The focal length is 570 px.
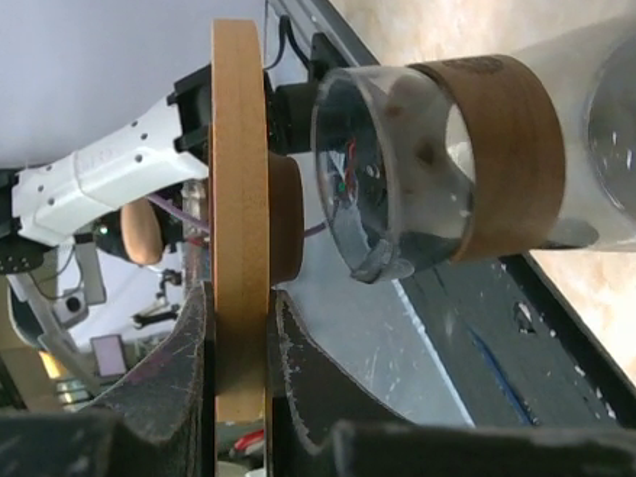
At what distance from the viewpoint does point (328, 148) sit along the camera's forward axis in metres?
0.202

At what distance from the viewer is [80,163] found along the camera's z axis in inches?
19.23

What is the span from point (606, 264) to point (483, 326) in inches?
4.49

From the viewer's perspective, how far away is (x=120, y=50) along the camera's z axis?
2.377 ft

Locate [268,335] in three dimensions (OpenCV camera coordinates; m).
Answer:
(-0.010, 0.019, 0.110)

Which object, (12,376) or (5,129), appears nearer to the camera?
(5,129)

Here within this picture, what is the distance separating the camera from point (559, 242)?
7.72 inches

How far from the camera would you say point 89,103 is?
30.05 inches

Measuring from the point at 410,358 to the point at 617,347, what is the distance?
22.5 cm

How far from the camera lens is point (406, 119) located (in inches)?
6.36

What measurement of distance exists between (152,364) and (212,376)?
1.0cm

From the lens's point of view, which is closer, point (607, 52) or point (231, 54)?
point (231, 54)

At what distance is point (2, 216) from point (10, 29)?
298mm

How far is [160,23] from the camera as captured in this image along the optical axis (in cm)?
72.0

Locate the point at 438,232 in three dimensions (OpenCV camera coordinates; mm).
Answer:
(35, -2, 171)

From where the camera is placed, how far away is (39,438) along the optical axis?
0.032m

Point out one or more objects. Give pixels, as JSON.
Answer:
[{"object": "wooden ring", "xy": [239, 160]}, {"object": "glass carafe", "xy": [380, 196]}]

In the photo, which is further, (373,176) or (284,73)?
(284,73)
